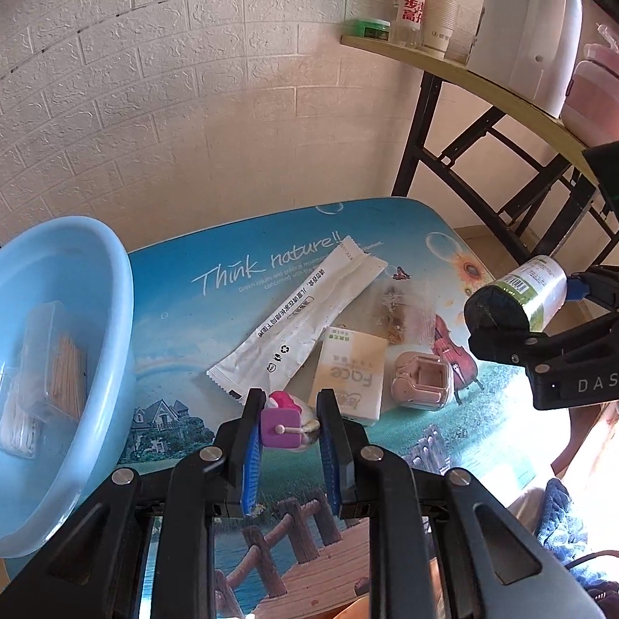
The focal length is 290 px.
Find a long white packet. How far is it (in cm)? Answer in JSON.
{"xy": [297, 324], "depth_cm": 21.7}
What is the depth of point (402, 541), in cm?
4.6
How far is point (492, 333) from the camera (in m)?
0.137
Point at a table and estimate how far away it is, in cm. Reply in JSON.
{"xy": [388, 229], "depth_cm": 30.7}
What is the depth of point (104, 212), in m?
0.540
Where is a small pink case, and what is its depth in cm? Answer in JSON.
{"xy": [424, 381], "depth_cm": 18.9}
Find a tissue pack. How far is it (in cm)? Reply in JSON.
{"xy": [350, 376], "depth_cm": 18.9}
